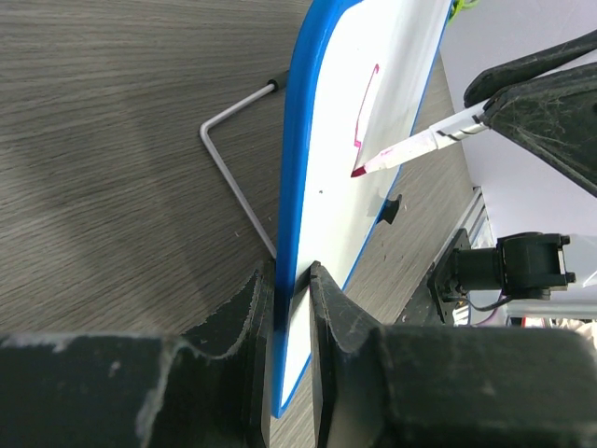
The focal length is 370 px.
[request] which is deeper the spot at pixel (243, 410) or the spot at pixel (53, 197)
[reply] The spot at pixel (53, 197).
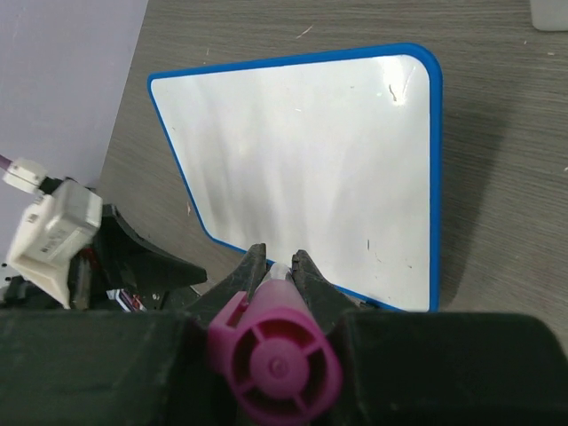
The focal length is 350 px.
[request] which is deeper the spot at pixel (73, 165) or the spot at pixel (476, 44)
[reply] The spot at pixel (73, 165).
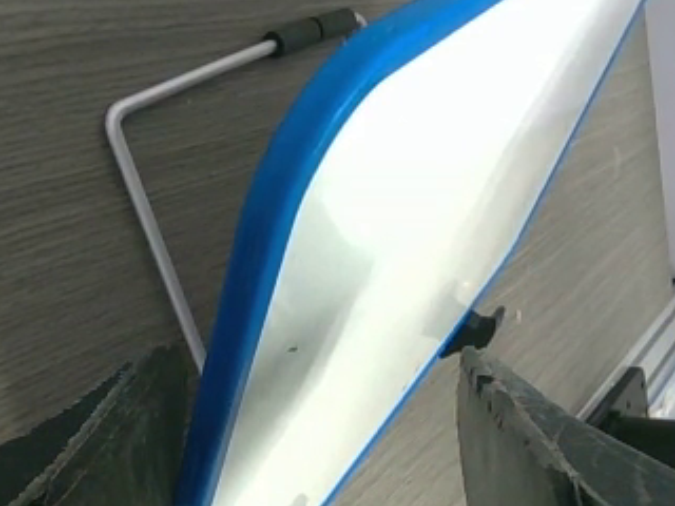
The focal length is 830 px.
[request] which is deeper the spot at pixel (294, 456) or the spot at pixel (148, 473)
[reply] The spot at pixel (294, 456).
